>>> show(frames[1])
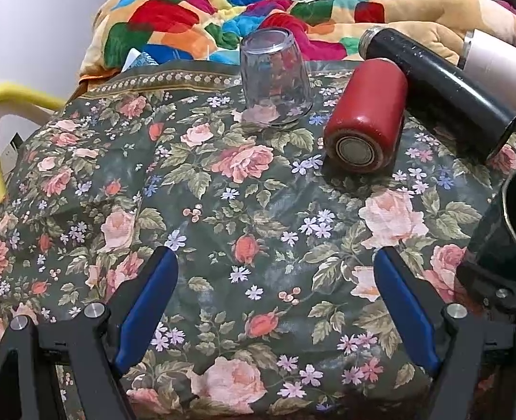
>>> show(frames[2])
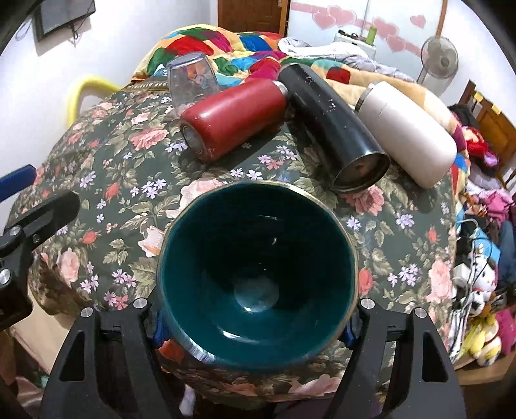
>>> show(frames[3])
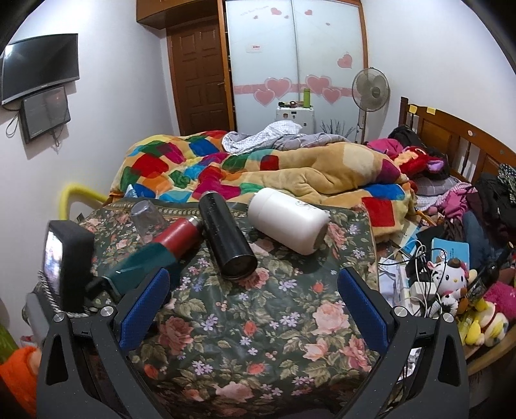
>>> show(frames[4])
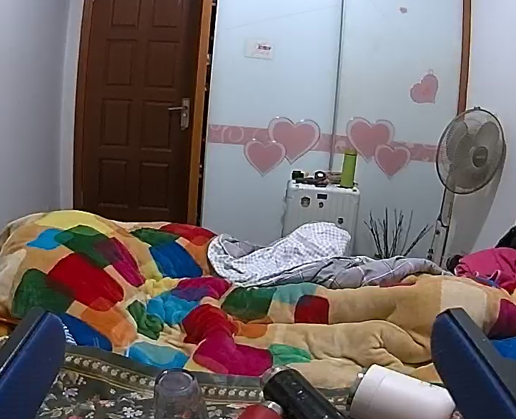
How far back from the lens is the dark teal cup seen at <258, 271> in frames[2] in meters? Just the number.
0.119
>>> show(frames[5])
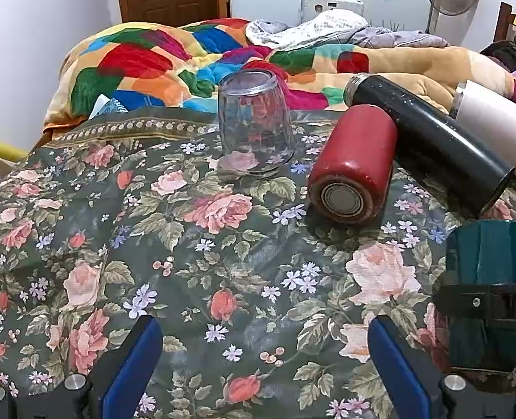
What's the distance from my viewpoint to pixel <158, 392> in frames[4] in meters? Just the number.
0.494
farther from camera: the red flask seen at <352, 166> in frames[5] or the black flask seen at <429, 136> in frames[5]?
black flask
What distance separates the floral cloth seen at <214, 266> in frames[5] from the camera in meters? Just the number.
0.221
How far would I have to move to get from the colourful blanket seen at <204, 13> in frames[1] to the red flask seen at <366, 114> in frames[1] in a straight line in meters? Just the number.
0.650
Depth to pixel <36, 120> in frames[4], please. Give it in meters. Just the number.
2.382
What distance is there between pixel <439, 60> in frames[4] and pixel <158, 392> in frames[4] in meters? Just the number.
2.415
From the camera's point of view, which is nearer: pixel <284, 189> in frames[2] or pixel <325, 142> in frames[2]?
pixel <284, 189> in frames[2]
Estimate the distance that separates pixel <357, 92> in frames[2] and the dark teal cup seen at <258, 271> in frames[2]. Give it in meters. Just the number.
0.590
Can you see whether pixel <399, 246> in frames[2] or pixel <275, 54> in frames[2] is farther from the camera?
pixel <275, 54> in frames[2]
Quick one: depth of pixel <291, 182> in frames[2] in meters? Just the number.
0.184
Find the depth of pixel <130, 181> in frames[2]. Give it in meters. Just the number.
0.191
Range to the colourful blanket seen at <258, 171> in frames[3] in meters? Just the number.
0.768
